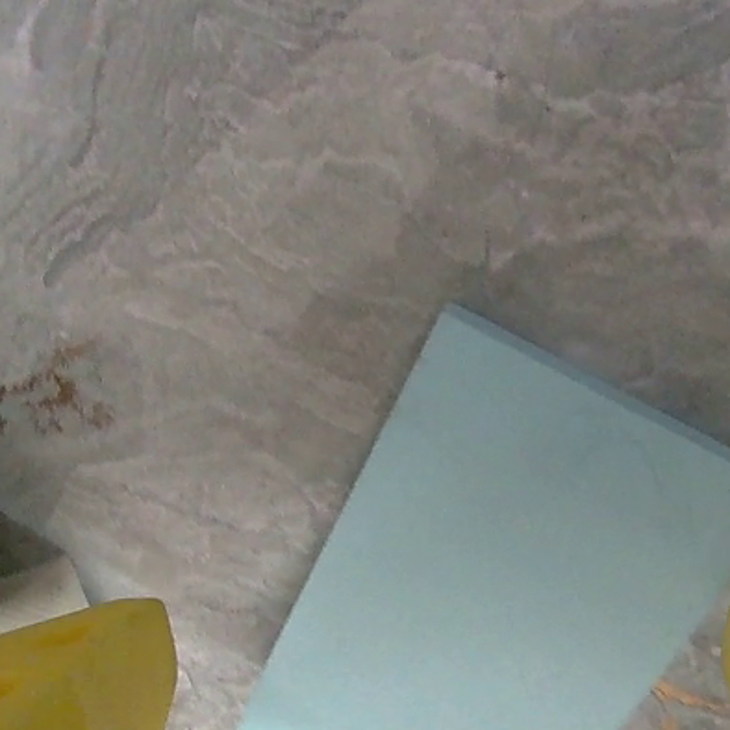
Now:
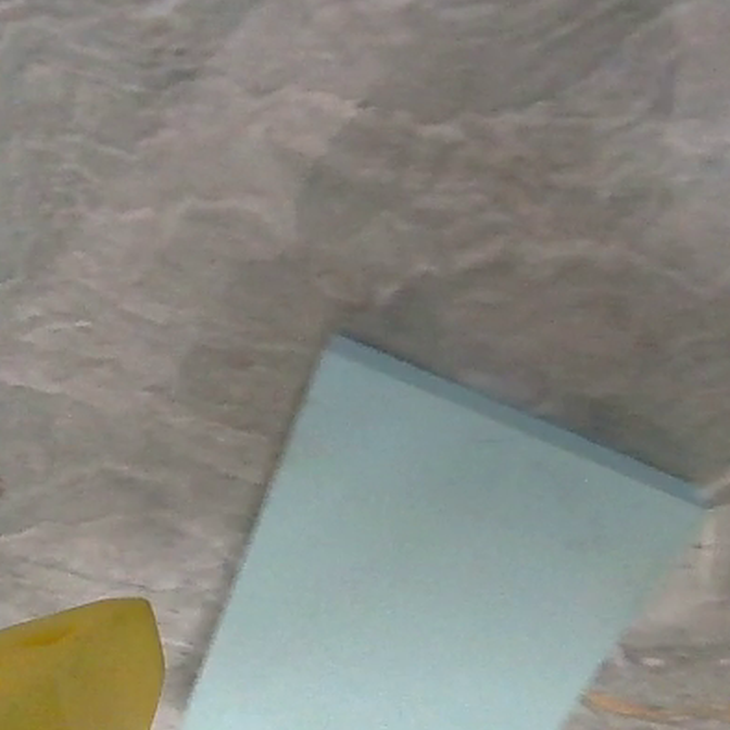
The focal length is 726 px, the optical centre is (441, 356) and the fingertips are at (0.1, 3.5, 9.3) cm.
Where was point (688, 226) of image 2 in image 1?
out of view
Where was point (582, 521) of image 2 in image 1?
[669, 501]
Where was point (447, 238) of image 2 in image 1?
[568, 209]
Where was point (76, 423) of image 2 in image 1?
[191, 359]
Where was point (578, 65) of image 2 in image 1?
[716, 52]
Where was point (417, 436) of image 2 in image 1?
[518, 398]
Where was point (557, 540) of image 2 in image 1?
[643, 517]
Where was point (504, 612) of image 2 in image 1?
[582, 585]
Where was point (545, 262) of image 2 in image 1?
[661, 239]
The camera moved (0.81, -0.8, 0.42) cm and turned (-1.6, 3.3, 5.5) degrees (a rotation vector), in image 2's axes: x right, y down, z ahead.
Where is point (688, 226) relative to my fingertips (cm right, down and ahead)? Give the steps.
In image 1: out of view, so can't triangulate
Estimated depth ≈ 8.3 cm
Right of the camera = (x − centre x) × depth / focal length = (688 − 441) × 8.3 / 726 = 2.8 cm
Down from the camera = (y − centre y) × depth / focal length = (226 − 356) × 8.3 / 726 = -1.5 cm
From the fingertips = (right, down, depth) − fingertips = (2.8, -1.5, 8.3) − (0.1, 3.5, 9.3) = (2.7, -5.0, -1.0) cm
Between the fingers? no
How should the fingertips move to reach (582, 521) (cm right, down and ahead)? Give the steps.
In image 1: (669, 501)
Lens distortion: small
Without the rotation = (669, 501) rotated by (1.6, -3.3, -5.5) degrees = (634, 458)
Parallax in y = 458 − 521 = -63 px
Pixels from centre = 458 − 356 = 102 px
Depth = (focal length × move down − pixels from centre × move ahead) / parallax = (726 × (-0.8) − 102 × 0.42) / (-63) = (-580.8 − 42.84) / (-63) = -623.64 / (-63) = 9.9 cm
Right of the camera = (x − centre x) × depth / focal length = (582 − 441) × 9.9 / 726 = 1.9 cm
Down from the camera = (y − centre y) × depth / focal length = (521 − 356) × 9.9 / 726 = 2.2 cm
From the fingertips = (right, down, depth) − fingertips = (1.9, 2.2, 9.9) − (0.1, 3.5, 9.3) = (1.8, -1.3, 0.6) cm
Between the fingers? maybe
